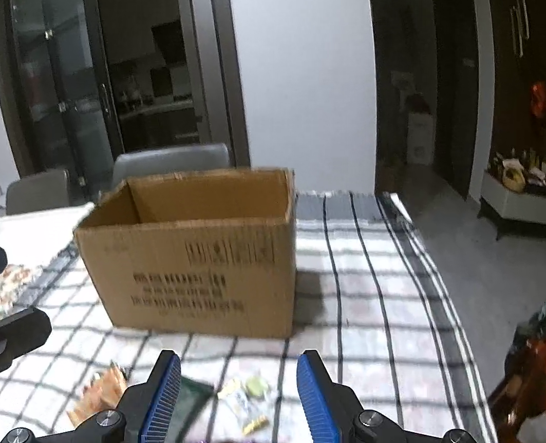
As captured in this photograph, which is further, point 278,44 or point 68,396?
point 278,44

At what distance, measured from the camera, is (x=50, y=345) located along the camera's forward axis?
32.6 cm

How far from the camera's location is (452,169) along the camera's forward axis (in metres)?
2.730

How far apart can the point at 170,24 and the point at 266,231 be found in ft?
12.231

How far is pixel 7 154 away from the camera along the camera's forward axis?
153.9cm

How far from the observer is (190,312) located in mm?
325

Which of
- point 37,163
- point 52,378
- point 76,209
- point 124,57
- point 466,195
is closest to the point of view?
point 52,378

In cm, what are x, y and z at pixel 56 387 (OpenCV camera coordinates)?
(-25.0, 18.5, 26.6)

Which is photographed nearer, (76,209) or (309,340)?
(309,340)

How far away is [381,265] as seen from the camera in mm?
454

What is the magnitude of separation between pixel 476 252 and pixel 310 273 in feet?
5.877

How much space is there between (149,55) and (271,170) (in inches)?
150.05

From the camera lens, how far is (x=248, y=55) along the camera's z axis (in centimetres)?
125.4

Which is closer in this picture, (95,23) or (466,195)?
(95,23)

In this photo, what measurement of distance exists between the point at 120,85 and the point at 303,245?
3.989m

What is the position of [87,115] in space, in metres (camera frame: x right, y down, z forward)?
(-1.036, -0.656, 1.534)

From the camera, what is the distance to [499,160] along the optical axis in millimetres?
1853

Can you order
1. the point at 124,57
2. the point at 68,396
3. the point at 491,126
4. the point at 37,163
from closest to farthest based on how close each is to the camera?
1. the point at 68,396
2. the point at 37,163
3. the point at 491,126
4. the point at 124,57

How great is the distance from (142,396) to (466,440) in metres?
0.095

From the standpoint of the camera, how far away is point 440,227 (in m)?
2.013

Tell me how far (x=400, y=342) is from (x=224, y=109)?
1.391 meters

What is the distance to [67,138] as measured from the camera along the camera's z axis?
5.272 ft

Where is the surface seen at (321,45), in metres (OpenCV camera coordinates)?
(0.221, -0.762, 1.203)
